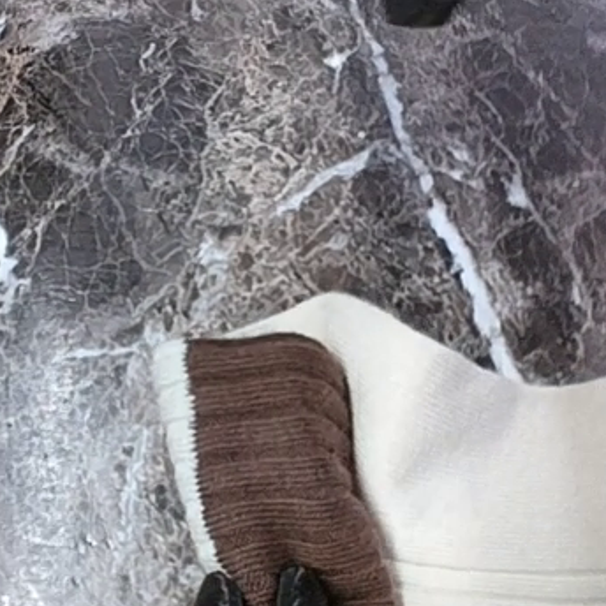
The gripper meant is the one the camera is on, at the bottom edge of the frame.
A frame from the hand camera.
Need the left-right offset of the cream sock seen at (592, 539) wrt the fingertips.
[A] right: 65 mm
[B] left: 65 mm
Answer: [A] right: 65 mm
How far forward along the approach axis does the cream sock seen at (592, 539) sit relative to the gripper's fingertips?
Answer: 6 mm
